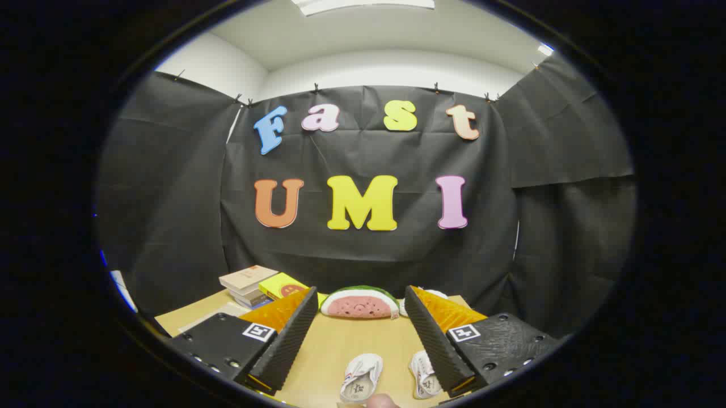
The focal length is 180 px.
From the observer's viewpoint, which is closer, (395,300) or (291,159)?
(395,300)

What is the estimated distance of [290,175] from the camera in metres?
0.965

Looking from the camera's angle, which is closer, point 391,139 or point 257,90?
point 391,139

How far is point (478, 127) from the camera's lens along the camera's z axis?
2.955ft

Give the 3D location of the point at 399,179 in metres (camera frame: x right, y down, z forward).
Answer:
(0.160, -0.161, 0.919)

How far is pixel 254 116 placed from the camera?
3.337 ft

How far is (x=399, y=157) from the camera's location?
3.041 feet

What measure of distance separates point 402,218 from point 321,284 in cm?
60.0

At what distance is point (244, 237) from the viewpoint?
917mm

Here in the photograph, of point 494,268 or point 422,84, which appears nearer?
point 494,268

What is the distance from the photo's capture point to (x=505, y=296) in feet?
2.524

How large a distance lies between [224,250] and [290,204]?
0.653 m

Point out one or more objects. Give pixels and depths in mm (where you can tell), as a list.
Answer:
- bench (351, 345)
- watermelon-slice plush (359, 303): 581 mm

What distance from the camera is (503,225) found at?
2.806ft

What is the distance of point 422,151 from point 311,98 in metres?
0.858

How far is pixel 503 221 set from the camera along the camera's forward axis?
0.856 m

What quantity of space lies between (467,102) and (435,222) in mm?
988

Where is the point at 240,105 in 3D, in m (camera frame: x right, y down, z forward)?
(-1.054, -0.965, 0.965)
